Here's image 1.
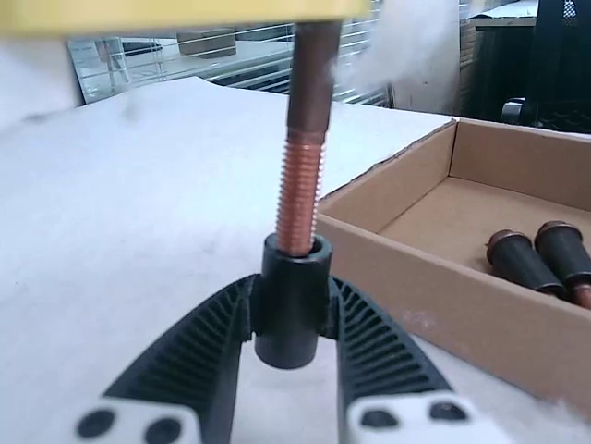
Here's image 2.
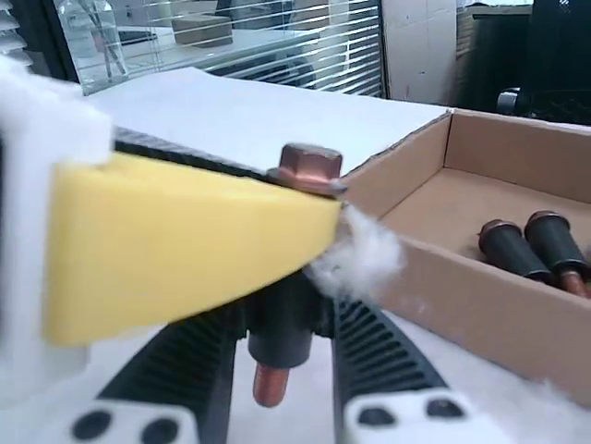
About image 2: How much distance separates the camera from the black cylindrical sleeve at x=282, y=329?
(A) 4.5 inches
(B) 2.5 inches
A
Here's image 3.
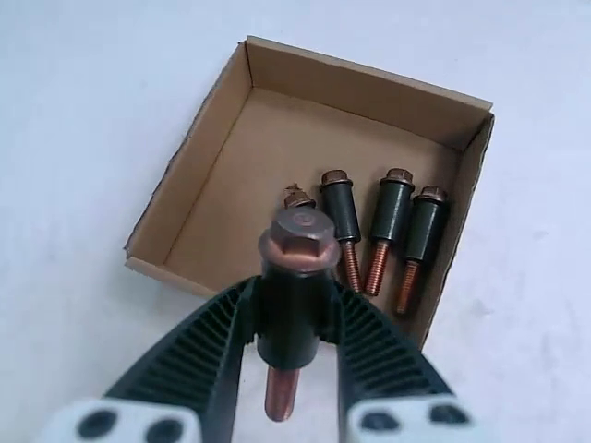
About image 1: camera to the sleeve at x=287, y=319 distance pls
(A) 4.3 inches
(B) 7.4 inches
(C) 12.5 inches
A
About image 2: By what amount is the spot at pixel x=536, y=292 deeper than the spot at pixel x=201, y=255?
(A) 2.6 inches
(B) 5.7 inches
A
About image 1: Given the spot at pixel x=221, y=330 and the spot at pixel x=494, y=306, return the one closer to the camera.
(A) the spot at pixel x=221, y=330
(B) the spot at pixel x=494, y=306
A
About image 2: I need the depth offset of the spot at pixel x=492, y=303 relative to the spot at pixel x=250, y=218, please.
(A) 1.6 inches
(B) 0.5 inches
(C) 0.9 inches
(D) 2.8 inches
D
